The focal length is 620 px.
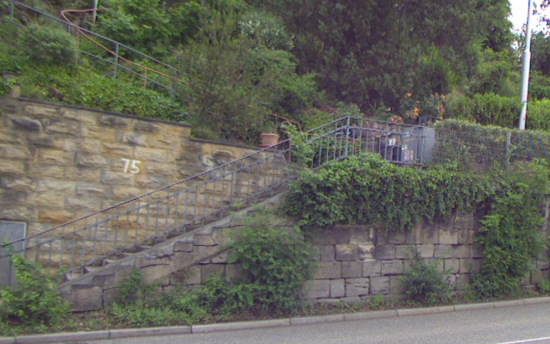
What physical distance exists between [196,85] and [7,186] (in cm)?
398

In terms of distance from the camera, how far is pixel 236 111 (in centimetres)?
1308

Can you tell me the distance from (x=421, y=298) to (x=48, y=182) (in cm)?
719

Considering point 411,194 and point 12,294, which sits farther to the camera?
point 411,194

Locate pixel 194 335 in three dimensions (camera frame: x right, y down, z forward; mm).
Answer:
(-1162, 2304, 9097)

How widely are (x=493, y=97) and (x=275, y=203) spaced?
423 inches

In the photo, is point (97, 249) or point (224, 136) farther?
point (224, 136)

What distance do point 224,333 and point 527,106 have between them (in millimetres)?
14740

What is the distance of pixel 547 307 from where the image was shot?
11724mm

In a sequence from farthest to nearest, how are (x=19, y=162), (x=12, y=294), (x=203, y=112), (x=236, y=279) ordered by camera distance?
1. (x=203, y=112)
2. (x=19, y=162)
3. (x=236, y=279)
4. (x=12, y=294)

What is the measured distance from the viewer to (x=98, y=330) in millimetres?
9113

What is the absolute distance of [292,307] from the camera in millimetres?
10590

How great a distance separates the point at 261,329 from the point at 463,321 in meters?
3.46

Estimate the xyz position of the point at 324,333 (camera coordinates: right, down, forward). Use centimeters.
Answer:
(75, 233, 913)

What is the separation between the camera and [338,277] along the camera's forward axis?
11317 mm

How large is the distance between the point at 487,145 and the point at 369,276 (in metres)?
4.72

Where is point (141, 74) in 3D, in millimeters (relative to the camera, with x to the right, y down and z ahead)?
(-2692, -1905, 13373)

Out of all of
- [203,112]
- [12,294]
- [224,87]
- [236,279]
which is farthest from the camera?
[203,112]

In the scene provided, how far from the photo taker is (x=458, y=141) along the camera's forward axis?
1271 centimetres

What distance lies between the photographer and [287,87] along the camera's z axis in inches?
606

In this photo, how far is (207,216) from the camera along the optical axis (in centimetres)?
1171

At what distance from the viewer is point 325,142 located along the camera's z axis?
48.7ft

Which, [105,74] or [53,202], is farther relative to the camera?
[105,74]
